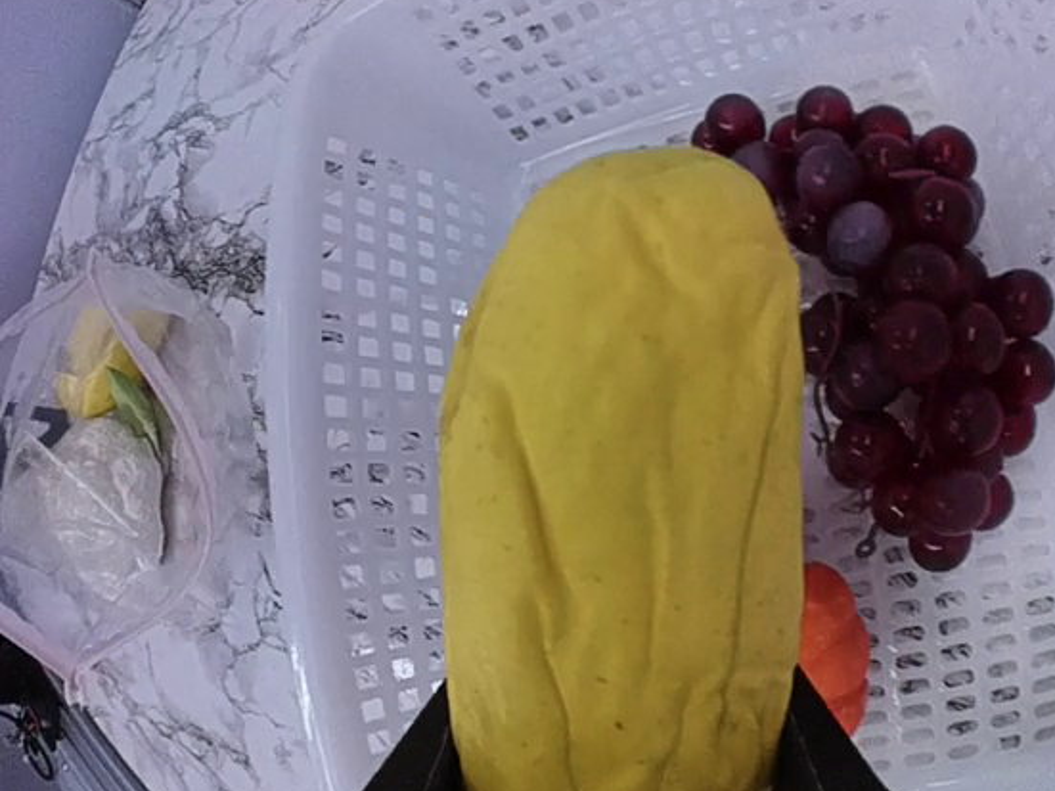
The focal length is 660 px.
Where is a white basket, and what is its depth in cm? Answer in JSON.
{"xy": [1048, 678], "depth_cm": 17.3}
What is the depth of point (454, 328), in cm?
24.1
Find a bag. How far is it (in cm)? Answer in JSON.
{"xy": [129, 477], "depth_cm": 33.3}
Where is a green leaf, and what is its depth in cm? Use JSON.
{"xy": [134, 405], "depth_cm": 34.7}
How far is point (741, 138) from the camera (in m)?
0.207
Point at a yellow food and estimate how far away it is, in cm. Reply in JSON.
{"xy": [623, 554], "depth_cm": 6.6}
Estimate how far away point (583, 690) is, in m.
0.064
